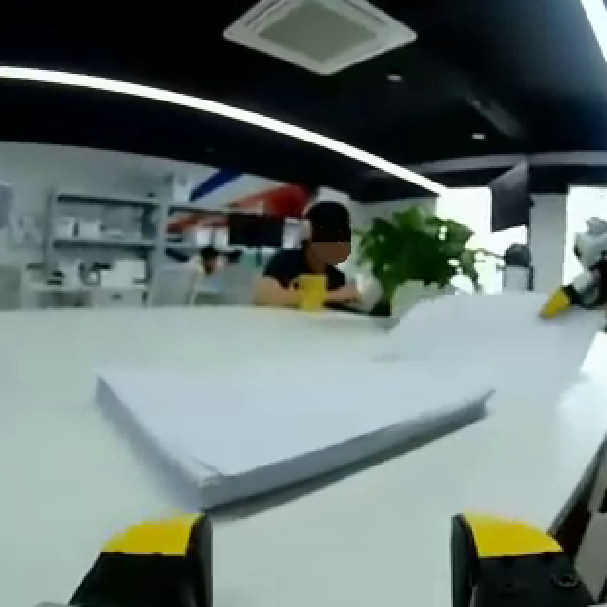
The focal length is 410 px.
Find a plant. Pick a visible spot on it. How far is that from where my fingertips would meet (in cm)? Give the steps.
Where the fingertips would meet: at (317, 504), depth ≈ 12.4 cm
Plant: at (412, 244), depth ≈ 94.3 cm
Forward = object depth - fingertip depth = 94.3 - 12.4 = 81.9 cm
Right of the fingertips ≈ 20.9 cm
Down from the fingertips ≈ -28.9 cm
Straight-line distance = √(forward² + right² + down²) = √(81.9² + 20.9² + (-28.9)²) = 89.3 cm
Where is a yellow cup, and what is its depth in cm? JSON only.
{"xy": [313, 287], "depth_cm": 137.3}
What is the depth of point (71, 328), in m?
0.69
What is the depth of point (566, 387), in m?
0.48
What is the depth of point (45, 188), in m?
3.96
